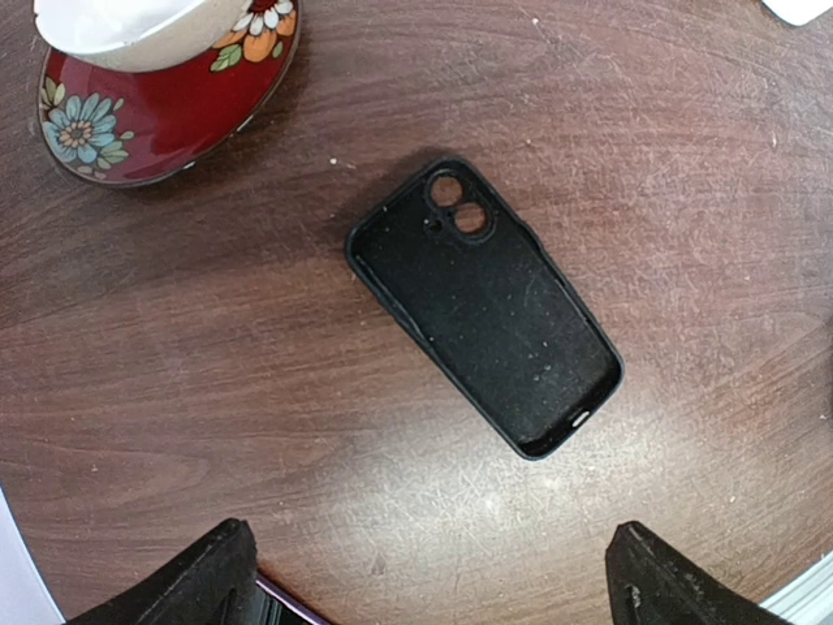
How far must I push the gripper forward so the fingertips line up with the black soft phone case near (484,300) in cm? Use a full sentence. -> The fingertips would draw even with the black soft phone case after a forward move of 13.7cm.
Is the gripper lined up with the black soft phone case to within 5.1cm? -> Yes
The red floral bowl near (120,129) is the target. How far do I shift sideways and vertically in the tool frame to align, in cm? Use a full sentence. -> To line the gripper up with the red floral bowl near (120,129) in its own frame, it should move 16.3cm to the left and 10.8cm up.
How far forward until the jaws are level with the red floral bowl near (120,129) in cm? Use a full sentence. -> Depth-wise, along the approach, the red floral bowl lies in front of the fingers by 13.6cm.
